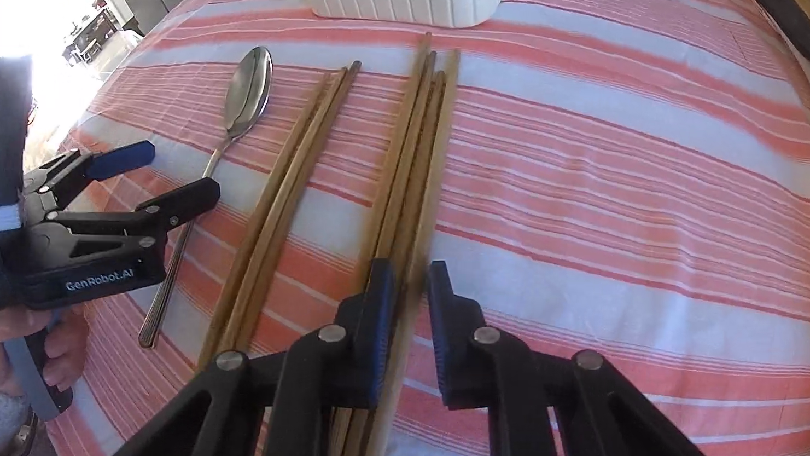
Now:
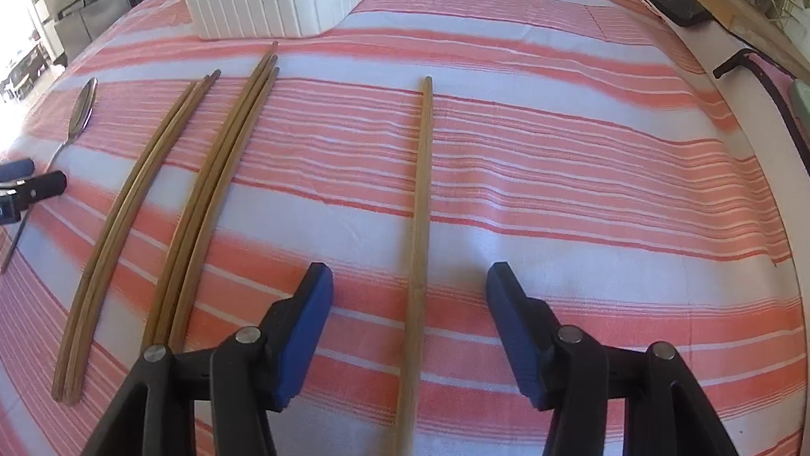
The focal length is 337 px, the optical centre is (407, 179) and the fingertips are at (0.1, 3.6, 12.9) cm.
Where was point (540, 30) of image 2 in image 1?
[696, 51]
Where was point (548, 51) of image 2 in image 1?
[708, 80]
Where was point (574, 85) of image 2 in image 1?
[731, 125]
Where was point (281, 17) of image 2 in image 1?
[430, 2]
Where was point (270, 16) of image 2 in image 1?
out of view
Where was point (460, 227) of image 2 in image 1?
[663, 292]
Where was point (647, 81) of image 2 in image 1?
[784, 125]
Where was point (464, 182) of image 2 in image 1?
[662, 241]
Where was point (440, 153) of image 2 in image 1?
[635, 202]
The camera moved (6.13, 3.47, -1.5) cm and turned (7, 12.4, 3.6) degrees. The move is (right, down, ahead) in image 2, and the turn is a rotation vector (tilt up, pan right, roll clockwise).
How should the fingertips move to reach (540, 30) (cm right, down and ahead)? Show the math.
Match in image 1: (696, 51)
Lens distortion: too large to triangulate
Depth ≈ 23.6 cm
Right of the camera ≈ 10.6 cm
Down from the camera ≈ -12.0 cm
From the fingertips = (right, down, depth) − fingertips = (10.6, -12.0, 23.6) − (0.1, 3.6, 12.9) = (10.5, -15.6, 10.7) cm
Between the fingers? no
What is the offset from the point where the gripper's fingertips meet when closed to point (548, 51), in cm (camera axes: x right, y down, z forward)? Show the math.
Match in image 1: (708, 80)
Lens distortion: too large to triangulate
Depth ≈ 21.7 cm
Right of the camera ≈ 10.2 cm
Down from the camera ≈ -9.4 cm
From the fingertips = (right, down, depth) − fingertips = (10.2, -9.4, 21.7) − (0.1, 3.6, 12.9) = (10.1, -13.0, 8.8) cm
Between the fingers? no
